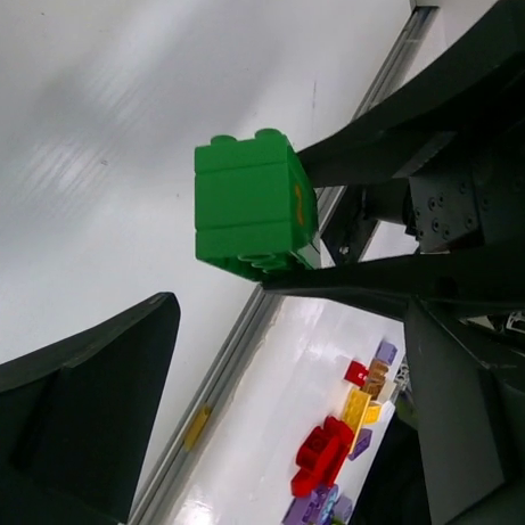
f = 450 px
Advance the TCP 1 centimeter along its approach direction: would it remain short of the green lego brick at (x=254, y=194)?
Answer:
Yes.
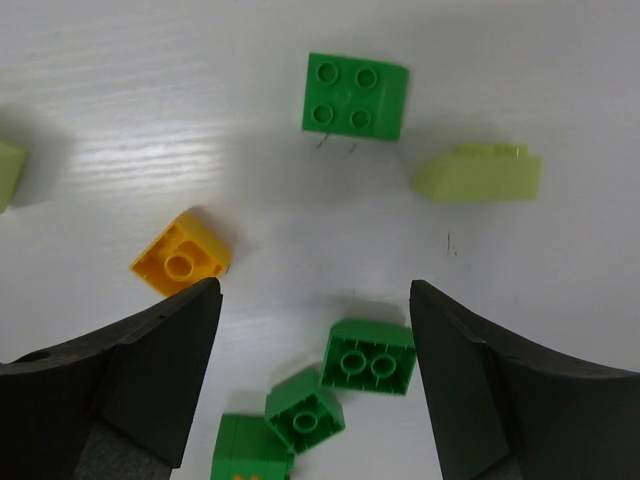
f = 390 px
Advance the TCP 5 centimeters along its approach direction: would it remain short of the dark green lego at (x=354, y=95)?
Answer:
Yes.
